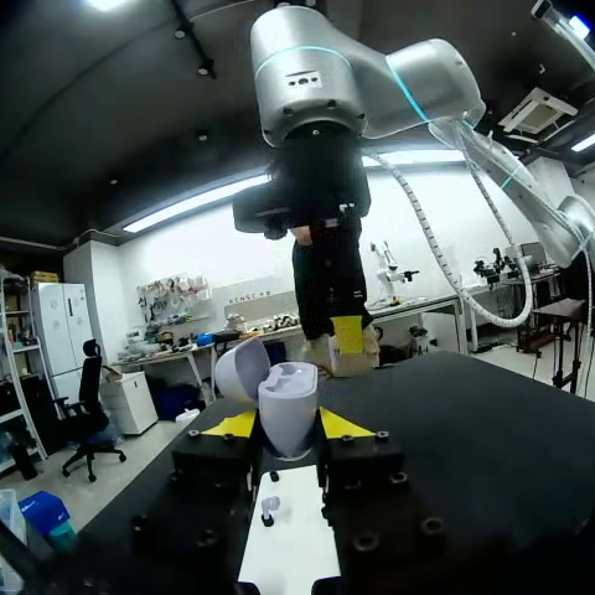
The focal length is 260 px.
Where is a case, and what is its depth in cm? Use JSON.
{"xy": [286, 407], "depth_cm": 10.2}
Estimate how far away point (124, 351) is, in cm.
303.2
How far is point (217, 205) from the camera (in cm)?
324.1
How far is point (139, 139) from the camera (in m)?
2.207
